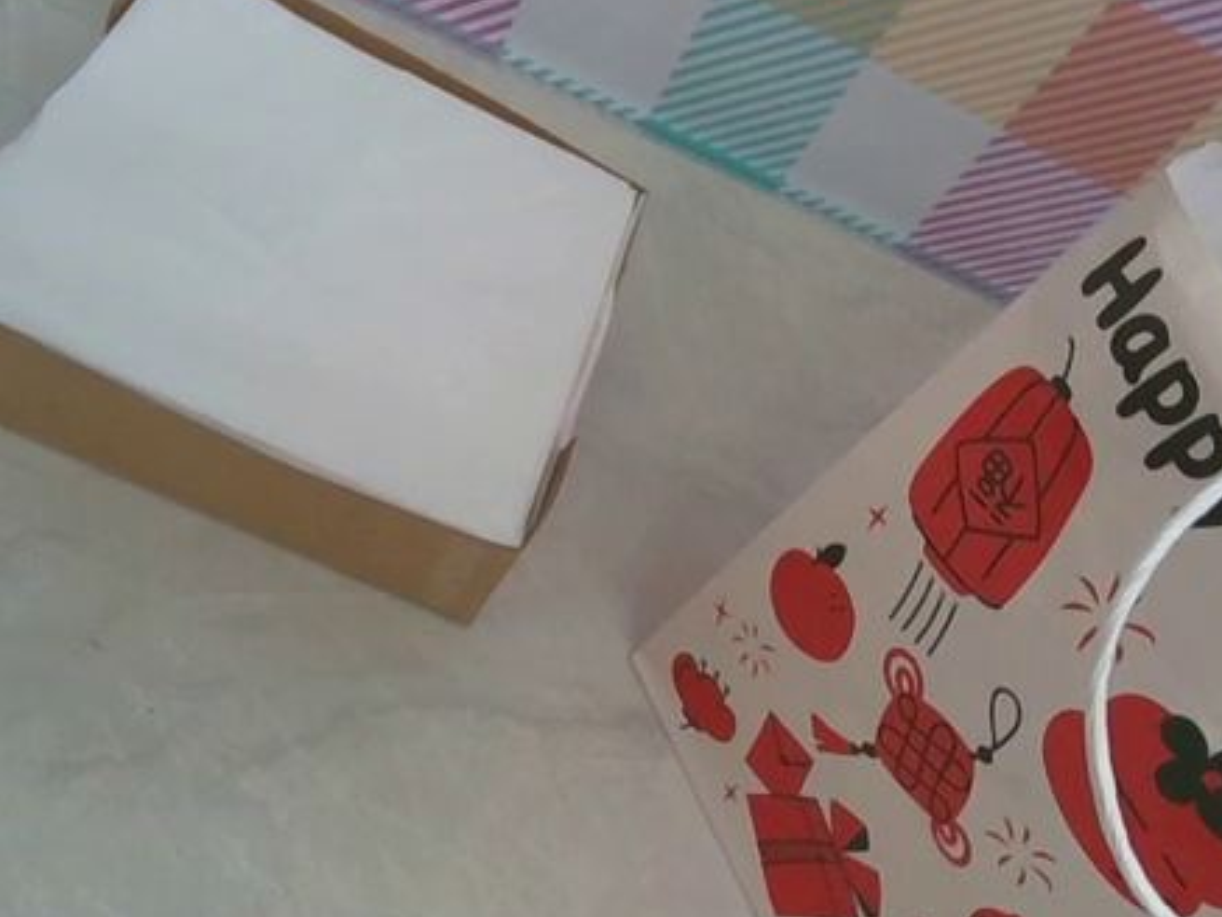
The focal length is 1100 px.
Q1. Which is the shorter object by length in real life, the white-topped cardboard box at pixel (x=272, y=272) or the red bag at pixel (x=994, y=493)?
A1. the red bag

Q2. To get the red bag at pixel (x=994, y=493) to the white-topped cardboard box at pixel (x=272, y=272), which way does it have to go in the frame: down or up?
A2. up

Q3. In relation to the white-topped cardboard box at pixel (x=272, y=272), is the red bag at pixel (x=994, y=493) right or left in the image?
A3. right

